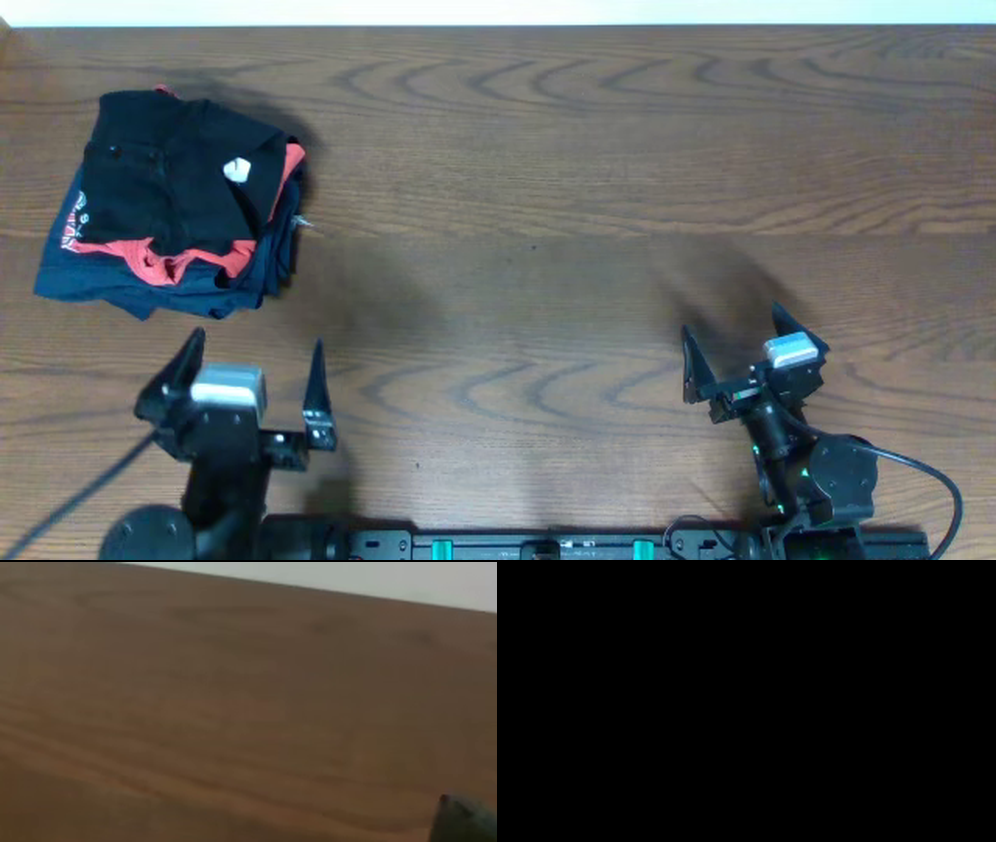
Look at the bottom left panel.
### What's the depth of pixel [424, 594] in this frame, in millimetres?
591 millimetres.

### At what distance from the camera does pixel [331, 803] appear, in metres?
0.352 metres.

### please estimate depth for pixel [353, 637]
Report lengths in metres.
0.524 metres.

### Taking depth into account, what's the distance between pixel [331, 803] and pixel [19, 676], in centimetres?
24.8 centimetres.

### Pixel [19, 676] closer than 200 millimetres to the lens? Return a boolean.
False

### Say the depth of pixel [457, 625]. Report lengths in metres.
0.566 metres.

